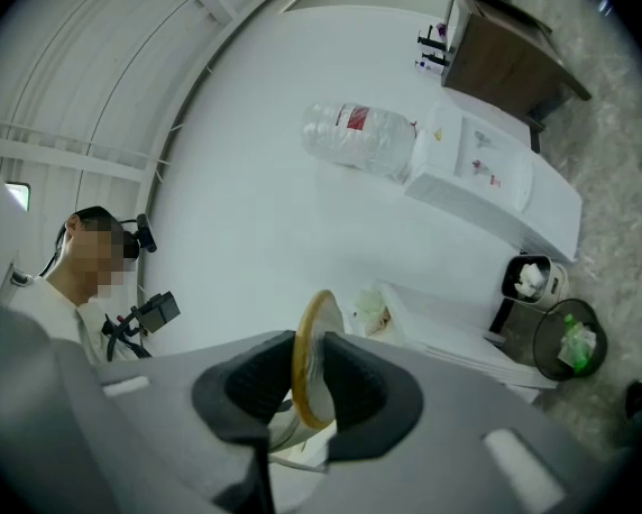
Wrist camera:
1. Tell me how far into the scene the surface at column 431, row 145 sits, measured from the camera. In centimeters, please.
40.6 centimeters
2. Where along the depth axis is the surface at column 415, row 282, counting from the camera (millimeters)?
730 millimeters
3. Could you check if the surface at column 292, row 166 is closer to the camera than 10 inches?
nope
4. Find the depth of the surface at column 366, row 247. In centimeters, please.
76.3 centimeters
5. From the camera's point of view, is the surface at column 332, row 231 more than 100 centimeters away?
nope
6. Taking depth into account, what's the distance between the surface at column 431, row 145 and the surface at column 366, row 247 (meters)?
0.479 meters
